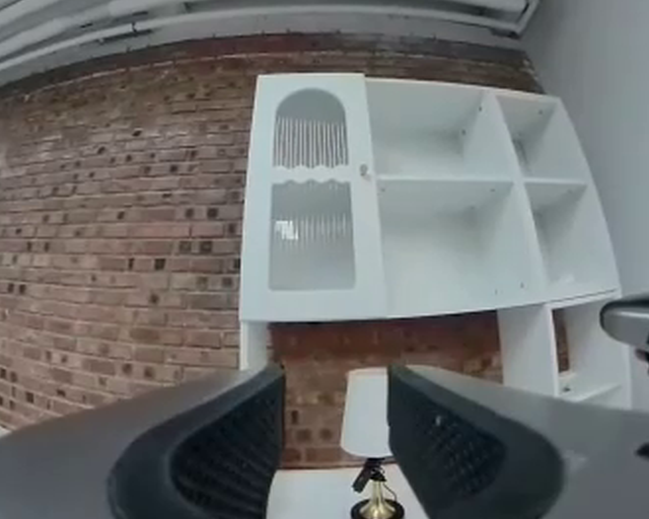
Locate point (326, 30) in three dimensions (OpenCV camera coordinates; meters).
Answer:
(0.002, -1.076, 1.162)

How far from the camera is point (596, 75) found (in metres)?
0.820

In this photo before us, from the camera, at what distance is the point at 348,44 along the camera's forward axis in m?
1.145

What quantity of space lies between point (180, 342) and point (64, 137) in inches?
42.21

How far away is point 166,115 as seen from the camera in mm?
1047

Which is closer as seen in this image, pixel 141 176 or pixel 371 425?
pixel 371 425

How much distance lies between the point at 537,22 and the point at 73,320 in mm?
2459

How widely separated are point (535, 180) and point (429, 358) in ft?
2.014

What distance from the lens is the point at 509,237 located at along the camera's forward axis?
729 mm

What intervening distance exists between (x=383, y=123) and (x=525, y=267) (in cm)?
62.8

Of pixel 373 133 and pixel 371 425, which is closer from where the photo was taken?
pixel 371 425

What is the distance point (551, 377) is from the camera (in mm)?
597

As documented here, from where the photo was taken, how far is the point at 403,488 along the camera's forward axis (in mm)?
718

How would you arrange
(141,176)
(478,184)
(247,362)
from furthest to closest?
(141,176), (478,184), (247,362)

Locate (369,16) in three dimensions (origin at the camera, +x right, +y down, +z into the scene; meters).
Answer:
(0.206, -1.118, 1.100)

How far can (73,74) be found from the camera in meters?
1.098

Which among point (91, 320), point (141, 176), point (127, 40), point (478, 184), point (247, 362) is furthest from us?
point (127, 40)

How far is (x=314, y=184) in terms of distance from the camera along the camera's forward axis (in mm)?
657

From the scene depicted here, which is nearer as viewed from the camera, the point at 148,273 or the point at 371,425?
the point at 371,425

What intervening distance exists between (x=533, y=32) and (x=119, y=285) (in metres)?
2.214

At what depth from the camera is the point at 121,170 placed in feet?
3.268

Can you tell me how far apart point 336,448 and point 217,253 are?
70.6 centimetres

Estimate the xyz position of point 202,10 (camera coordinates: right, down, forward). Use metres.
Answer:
(-0.566, -1.093, 1.010)
